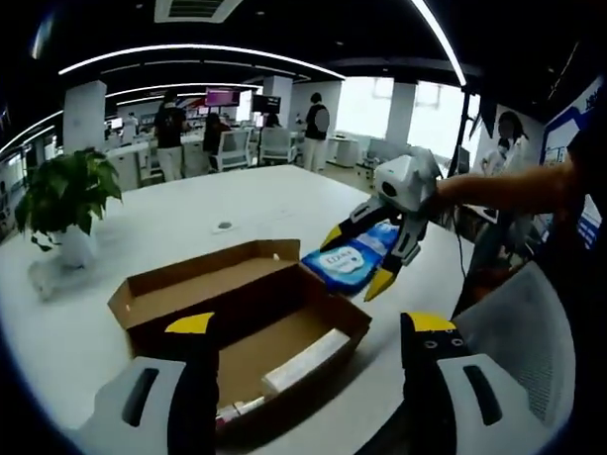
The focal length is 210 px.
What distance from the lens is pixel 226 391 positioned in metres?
0.201

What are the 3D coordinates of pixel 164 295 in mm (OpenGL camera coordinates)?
(-234, -115, -282)

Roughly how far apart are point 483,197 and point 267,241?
0.403m

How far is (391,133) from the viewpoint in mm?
4463

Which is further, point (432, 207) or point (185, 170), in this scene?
point (185, 170)

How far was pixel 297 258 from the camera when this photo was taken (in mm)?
346

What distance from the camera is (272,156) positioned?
337.1 cm

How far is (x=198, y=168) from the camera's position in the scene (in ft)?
9.043

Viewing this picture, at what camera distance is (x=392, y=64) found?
3.126m

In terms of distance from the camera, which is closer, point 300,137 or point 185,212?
point 185,212

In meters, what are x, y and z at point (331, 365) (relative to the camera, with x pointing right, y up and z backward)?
(0.032, -0.170, -0.215)

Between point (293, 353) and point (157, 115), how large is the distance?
9.727 feet

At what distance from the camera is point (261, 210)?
70.6 cm

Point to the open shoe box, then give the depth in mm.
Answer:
(246, 315), 298 mm

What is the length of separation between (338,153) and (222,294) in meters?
5.113

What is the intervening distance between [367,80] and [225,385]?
20.464ft

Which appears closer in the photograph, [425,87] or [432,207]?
[432,207]

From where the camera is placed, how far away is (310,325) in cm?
32.4
